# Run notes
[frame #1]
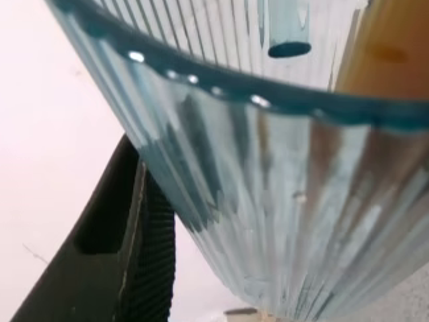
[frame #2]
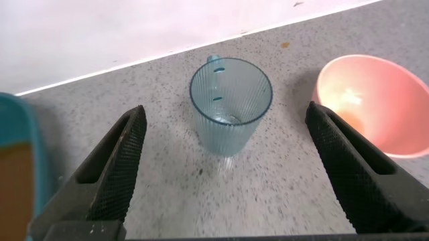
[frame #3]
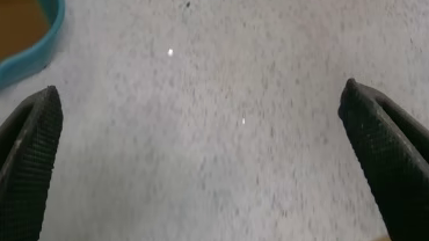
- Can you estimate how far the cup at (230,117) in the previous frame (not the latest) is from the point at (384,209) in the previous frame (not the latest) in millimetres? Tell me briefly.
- ~254 millimeters
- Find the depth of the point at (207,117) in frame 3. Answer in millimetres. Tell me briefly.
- Roughly 423 millimeters.
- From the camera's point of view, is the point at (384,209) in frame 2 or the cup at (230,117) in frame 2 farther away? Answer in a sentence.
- The more distant is the cup at (230,117) in frame 2.
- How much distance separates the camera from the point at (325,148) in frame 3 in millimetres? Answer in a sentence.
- The camera is 424 millimeters from the point at (325,148) in frame 3.
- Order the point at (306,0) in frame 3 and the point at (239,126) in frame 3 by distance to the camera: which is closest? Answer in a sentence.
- The point at (239,126) in frame 3 is closest.
